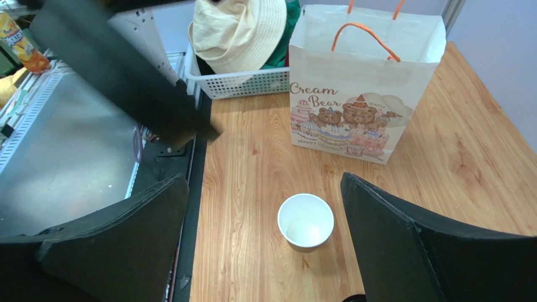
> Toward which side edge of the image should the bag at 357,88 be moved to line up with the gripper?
left
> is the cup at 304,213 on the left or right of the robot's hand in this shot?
right
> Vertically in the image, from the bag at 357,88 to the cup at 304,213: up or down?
down
